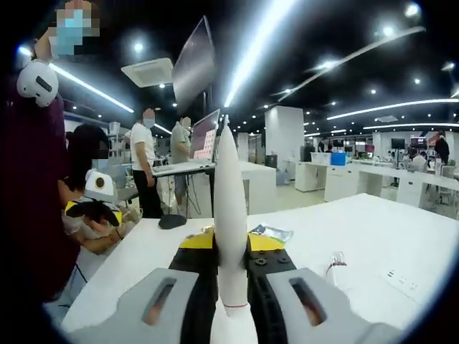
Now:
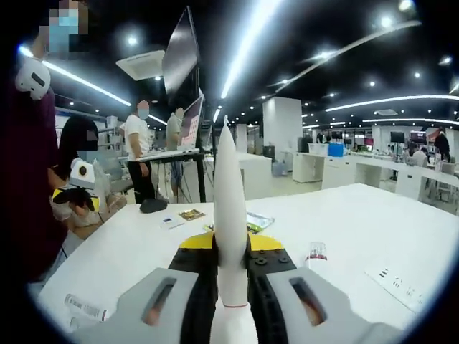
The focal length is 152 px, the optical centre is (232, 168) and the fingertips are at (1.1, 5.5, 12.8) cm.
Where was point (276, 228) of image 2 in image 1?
[294, 240]
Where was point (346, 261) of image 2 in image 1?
[358, 265]
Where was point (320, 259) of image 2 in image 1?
[340, 266]
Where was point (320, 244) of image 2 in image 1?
[337, 253]
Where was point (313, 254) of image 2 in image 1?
[334, 262]
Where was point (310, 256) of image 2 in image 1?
[332, 264]
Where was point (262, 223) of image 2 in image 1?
[282, 236]
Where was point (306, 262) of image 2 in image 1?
[328, 269]
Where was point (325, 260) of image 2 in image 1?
[344, 266]
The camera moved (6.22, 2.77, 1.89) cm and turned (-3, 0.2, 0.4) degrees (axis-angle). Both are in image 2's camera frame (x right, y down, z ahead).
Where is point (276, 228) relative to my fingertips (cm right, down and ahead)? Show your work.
Same point in image 1: (294, 240)
Lens distortion: too large to triangulate
Depth by eye ~ 34.0 cm
Right of the camera ~ 10.7 cm
Down from the camera ~ 14.7 cm
Offset = (right, down, depth) - fingertips = (10.7, 14.7, 34.0) - (1.1, 5.5, 12.8) = (9.6, 9.2, 21.2) cm
Is that point where the fingertips would close? no
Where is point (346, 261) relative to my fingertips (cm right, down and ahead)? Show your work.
Same point in image 1: (358, 265)
Lens distortion: too large to triangulate
Depth by eye ~ 17.7 cm
Right of the camera ~ 20.6 cm
Down from the camera ~ 16.9 cm
Offset = (right, down, depth) - fingertips = (20.6, 16.9, 17.7) - (1.1, 5.5, 12.8) = (19.5, 11.4, 4.9) cm
Is that point where the fingertips would close? no
